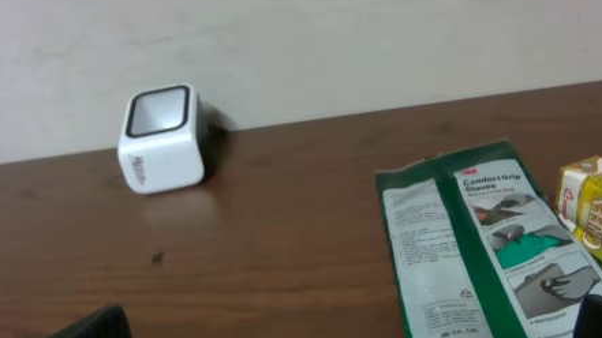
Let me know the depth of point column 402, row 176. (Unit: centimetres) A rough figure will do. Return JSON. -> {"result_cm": 44}
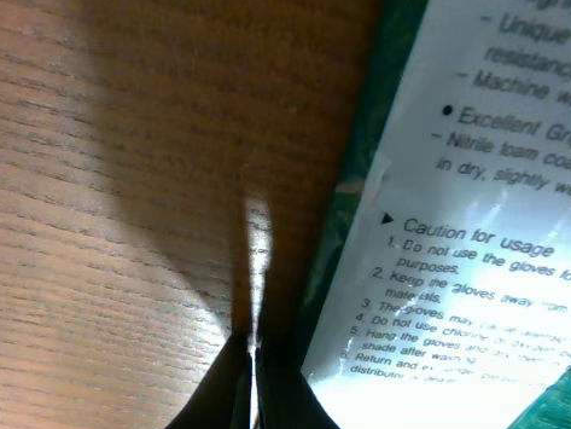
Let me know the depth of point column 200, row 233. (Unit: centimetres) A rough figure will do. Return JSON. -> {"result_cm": 8}
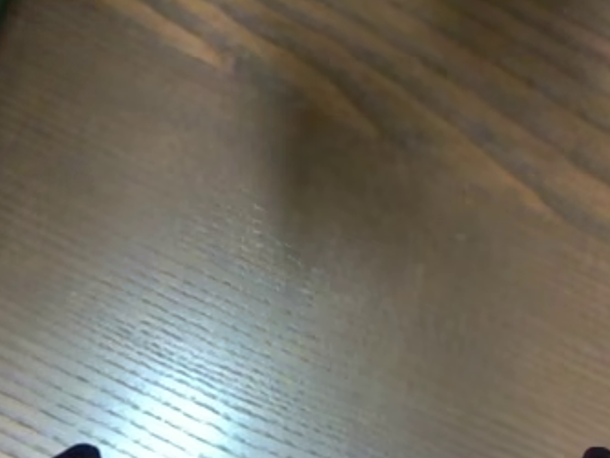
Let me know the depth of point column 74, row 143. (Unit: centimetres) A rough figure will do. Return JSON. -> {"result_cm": 23}
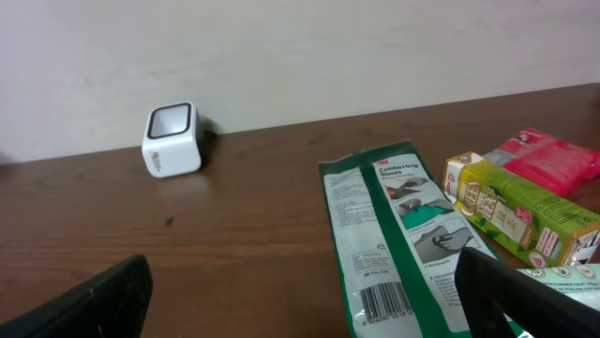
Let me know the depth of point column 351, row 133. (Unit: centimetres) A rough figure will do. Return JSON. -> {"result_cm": 55}
